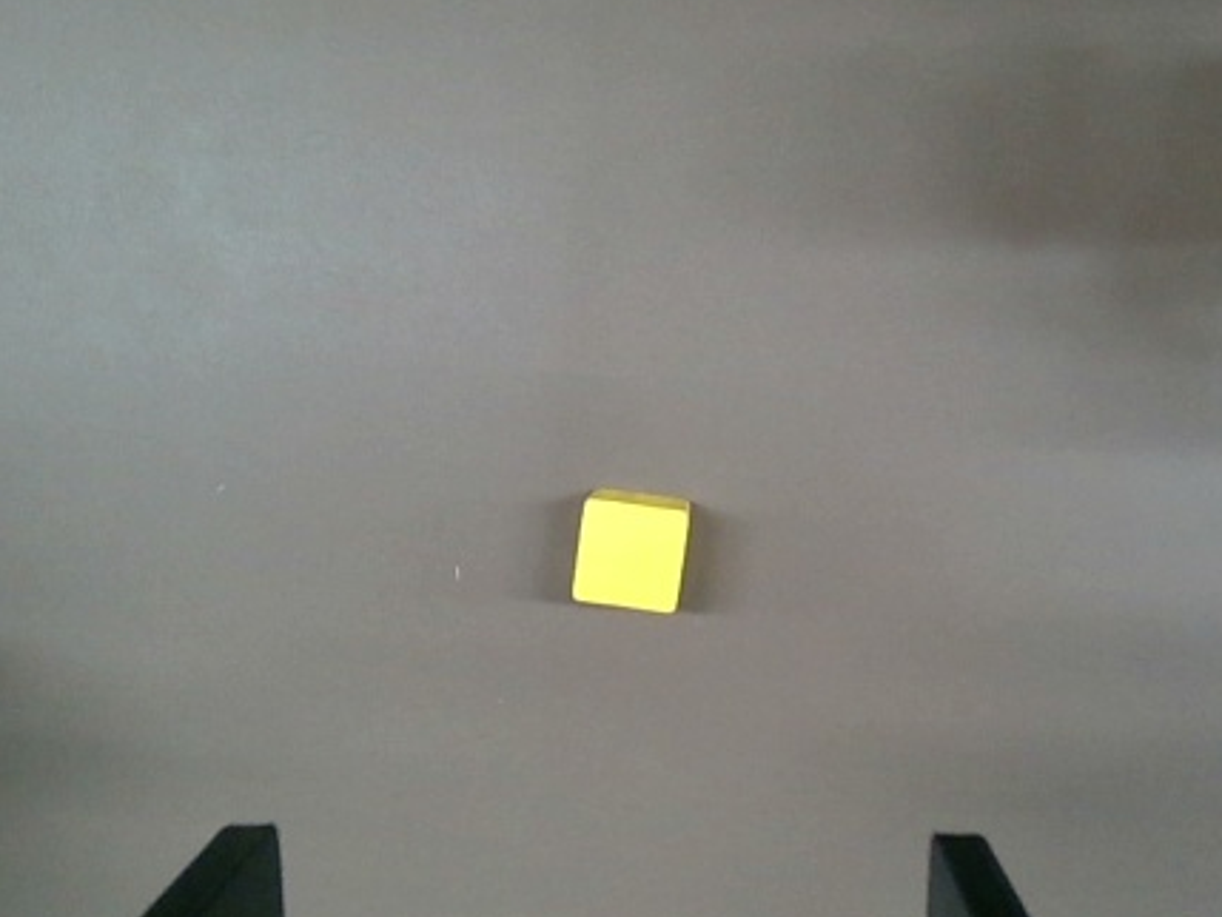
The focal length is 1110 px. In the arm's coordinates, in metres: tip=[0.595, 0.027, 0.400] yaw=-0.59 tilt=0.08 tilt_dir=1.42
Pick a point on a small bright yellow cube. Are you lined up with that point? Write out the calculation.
Small bright yellow cube: at (633, 533)
Spot straight below the gripper: (683, 552)
Error right in the picture ≈ -0.024 m
Error up in the picture ≈ 0.008 m
Picture right, in the arm's axes = (cos(yaw), sin(yaw)) = (cos(-0.59), sin(-0.59)) = (0.831, -0.556)
Picture up, in the arm's axes = (-sin(yaw), cos(yaw)) = (0.556, 0.831)
Move = error right × picture right + error up × picture up = -0.024 × (0.831, -0.556) + 0.008 × (0.556, 0.831) = (-0.015, 0.020) m
New position = tip + move = (0.595, 0.027) + (-0.015, 0.020) = (0.580, 0.047) m
Length of the move = √((-0.015)² + 0.020²) = 0.025 m
Lined up (within 0.02 m)? 0.025 ≥ 0.02, so no
